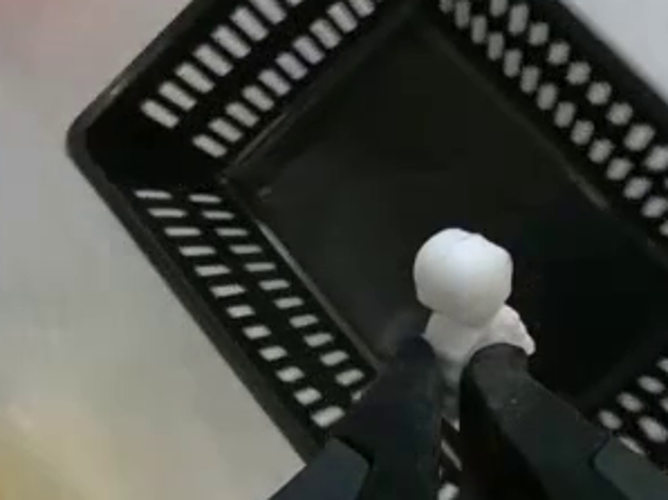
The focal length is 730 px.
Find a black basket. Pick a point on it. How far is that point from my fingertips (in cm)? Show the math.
Where the fingertips would meet: pixel (462, 387), depth ≈ 10.9 cm
Black basket: pixel (462, 176), depth ≈ 21.4 cm
Forward = object depth - fingertip depth = 21.4 - 10.9 = 10.5 cm
Right of the fingertips ≈ 1.0 cm
Down from the fingertips ≈ -4.4 cm
Total distance = sqrt(forward^2 + right^2 + down^2) = sqrt(10.5^2 + 1.0^2 + (-4.4)^2) = 11.4 cm
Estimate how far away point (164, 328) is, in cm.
23.5
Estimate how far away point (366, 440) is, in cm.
7.4
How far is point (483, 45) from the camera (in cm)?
20.6
